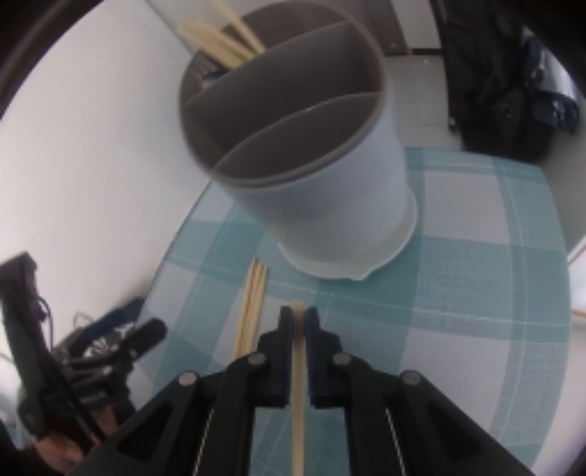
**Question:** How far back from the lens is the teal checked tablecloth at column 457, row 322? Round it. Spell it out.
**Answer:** eleven centimetres

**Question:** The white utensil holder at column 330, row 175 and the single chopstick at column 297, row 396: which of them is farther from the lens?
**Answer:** the single chopstick

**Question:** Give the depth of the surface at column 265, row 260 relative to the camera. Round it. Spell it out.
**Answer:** twenty centimetres

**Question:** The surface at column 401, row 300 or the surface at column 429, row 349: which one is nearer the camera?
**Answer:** the surface at column 429, row 349

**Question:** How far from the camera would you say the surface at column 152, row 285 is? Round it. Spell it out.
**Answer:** twenty-six centimetres

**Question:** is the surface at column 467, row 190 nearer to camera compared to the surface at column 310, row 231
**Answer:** no

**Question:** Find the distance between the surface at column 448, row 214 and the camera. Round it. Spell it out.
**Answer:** fifteen centimetres

